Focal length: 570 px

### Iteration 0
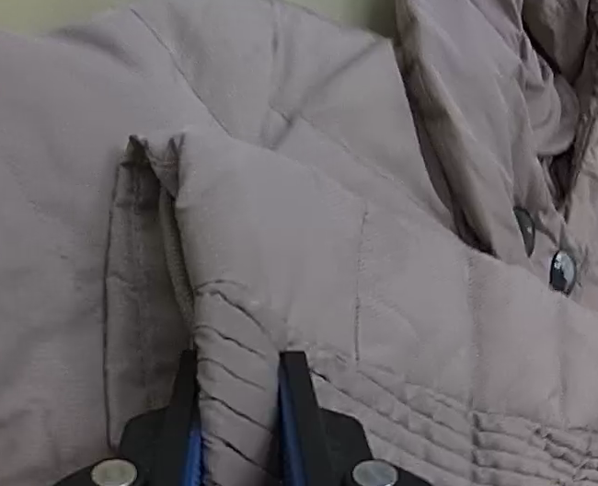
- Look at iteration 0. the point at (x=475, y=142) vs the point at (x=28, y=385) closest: the point at (x=28, y=385)
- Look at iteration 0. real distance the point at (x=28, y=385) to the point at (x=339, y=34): 19.5 cm

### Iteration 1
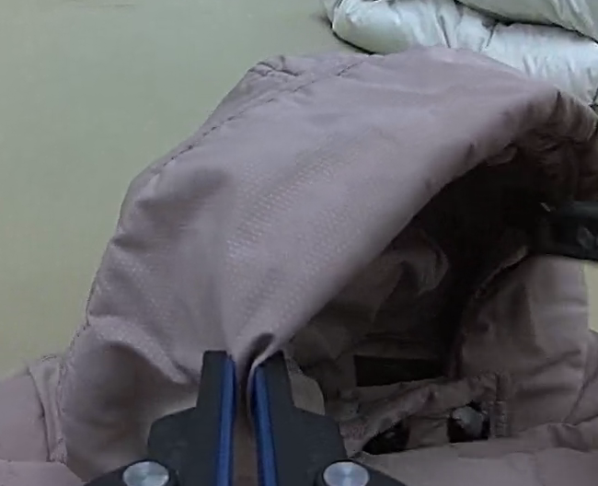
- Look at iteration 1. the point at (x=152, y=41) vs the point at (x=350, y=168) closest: the point at (x=350, y=168)
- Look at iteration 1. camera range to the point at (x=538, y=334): 22.5 cm
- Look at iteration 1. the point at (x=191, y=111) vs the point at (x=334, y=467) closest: the point at (x=334, y=467)
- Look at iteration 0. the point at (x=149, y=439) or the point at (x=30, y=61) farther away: the point at (x=30, y=61)
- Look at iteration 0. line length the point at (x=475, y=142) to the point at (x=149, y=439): 20.4 cm
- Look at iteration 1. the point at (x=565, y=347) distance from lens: 22.5 cm
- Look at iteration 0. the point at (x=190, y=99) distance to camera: 17.8 cm
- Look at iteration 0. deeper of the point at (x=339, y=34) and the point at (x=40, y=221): the point at (x=339, y=34)
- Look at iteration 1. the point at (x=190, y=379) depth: 14.5 cm
